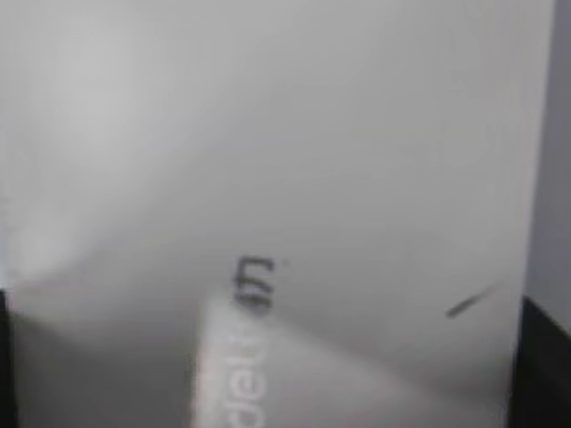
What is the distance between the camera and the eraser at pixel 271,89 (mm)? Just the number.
91
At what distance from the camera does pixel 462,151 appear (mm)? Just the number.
93
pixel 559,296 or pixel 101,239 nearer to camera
pixel 101,239
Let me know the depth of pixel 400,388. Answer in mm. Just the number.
100
